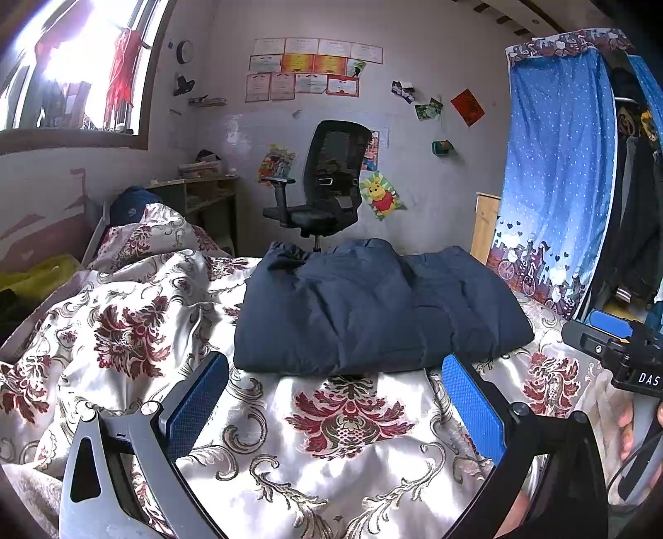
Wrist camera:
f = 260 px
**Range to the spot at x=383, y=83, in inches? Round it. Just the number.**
66

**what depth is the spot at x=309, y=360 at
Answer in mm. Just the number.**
305

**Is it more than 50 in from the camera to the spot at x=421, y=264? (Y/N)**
N

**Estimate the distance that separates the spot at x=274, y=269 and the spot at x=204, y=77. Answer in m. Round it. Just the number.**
2.19

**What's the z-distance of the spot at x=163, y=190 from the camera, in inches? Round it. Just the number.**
32

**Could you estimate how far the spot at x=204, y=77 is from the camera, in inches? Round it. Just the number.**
56

